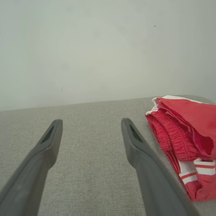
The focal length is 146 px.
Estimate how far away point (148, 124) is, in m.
0.33
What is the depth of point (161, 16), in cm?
51.3
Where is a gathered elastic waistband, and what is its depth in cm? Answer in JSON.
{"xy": [172, 135], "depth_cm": 22.1}
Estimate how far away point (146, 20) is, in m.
0.52
